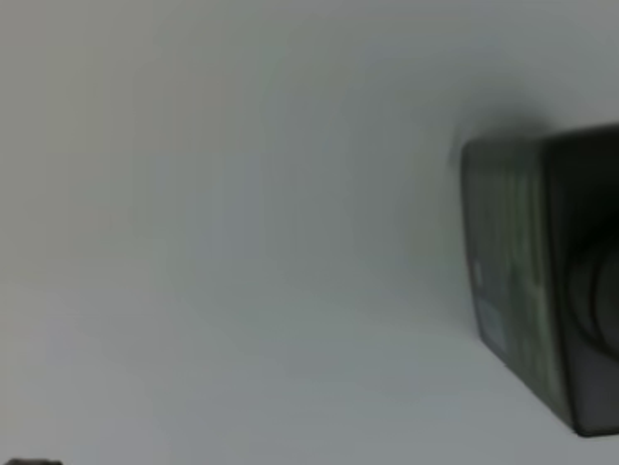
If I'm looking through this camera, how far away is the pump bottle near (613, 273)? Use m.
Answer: 0.184 m
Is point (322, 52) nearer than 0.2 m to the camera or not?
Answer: no
